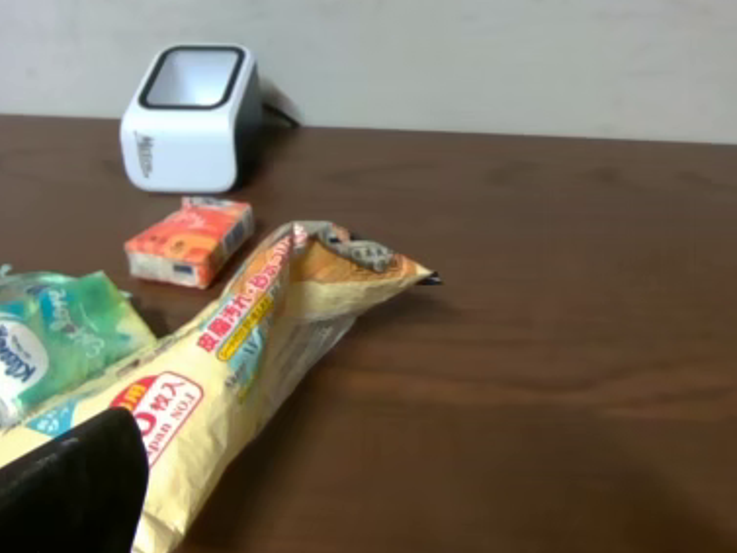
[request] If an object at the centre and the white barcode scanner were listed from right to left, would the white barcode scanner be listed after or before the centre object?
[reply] After.
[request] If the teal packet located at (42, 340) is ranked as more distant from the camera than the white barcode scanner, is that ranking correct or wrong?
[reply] Wrong.
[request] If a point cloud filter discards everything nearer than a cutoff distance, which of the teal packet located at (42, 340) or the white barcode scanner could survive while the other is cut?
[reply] The white barcode scanner.
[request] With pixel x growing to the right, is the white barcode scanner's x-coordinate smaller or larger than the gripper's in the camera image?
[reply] Smaller.
